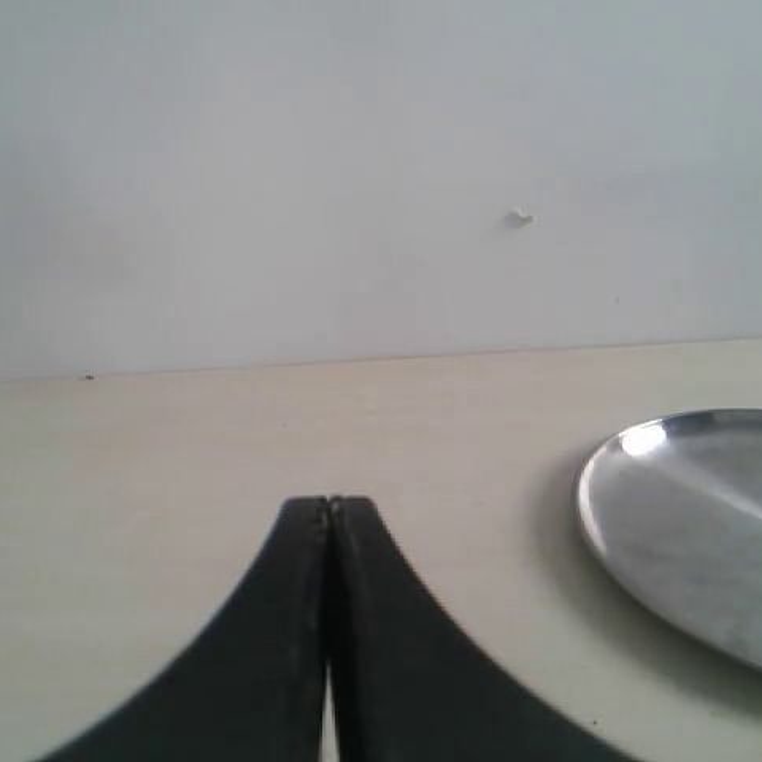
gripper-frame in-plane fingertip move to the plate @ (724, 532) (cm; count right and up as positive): 23, -19
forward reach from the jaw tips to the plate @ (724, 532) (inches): 11
